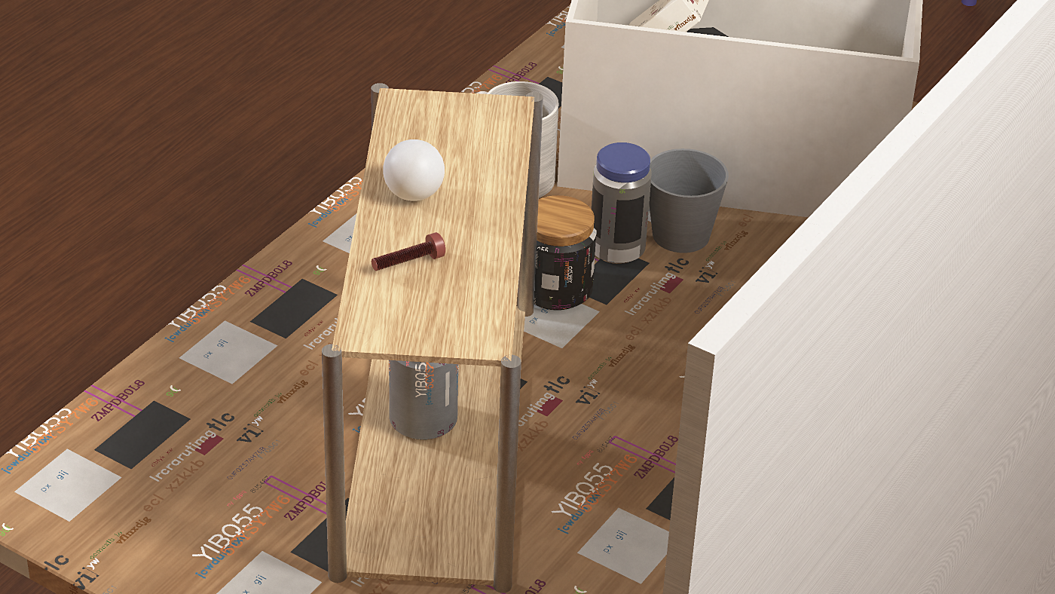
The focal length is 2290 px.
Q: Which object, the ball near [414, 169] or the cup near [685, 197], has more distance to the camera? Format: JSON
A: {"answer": "cup"}
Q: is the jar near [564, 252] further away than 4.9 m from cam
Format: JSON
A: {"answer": false}
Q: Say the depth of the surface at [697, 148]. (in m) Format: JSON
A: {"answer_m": 2.55}
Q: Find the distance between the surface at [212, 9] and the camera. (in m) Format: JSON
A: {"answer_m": 4.18}
